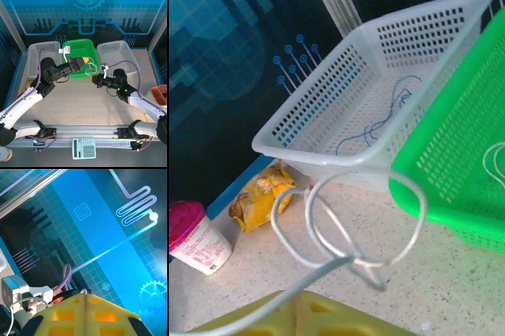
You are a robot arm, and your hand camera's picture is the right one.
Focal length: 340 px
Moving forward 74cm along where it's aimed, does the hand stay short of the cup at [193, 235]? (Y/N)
N.
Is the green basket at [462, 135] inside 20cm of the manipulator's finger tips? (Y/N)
N.
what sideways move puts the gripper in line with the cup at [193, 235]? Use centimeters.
Left: 14.7cm.
